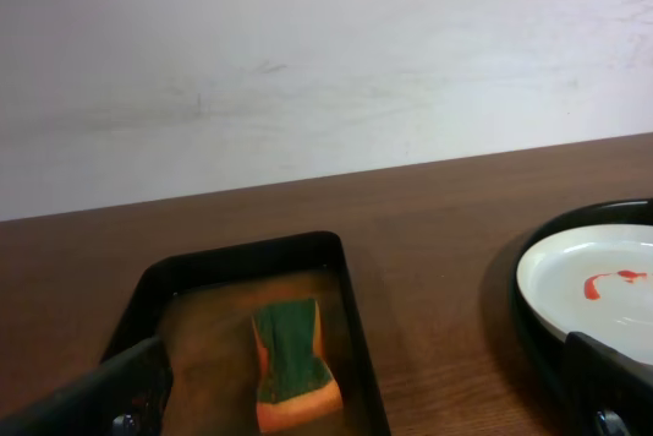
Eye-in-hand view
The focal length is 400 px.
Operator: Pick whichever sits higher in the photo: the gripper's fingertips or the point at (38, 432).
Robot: the gripper's fingertips
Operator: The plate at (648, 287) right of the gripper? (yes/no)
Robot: yes
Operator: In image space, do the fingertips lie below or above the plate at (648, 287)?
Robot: below
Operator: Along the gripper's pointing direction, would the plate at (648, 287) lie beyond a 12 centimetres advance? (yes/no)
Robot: yes
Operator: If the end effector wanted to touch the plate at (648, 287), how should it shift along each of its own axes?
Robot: 23.4 centimetres to the right; 12.5 centimetres down; 19.8 centimetres forward
